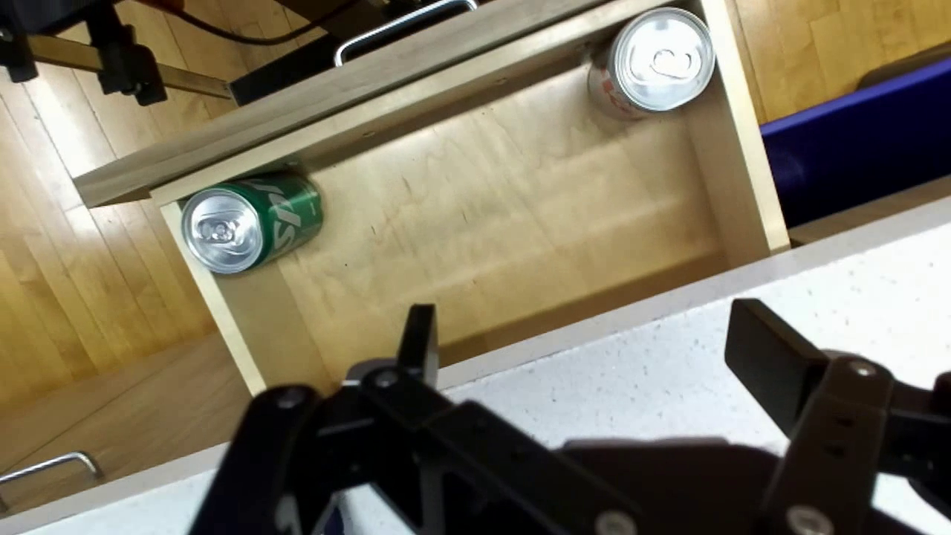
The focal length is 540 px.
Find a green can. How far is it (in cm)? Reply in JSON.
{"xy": [252, 218], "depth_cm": 33.4}
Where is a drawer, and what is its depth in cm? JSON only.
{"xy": [526, 212], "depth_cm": 42.8}
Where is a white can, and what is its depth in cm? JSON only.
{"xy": [651, 73], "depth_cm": 30.2}
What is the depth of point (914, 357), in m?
0.278
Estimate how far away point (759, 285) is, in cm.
27.6
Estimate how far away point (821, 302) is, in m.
0.274
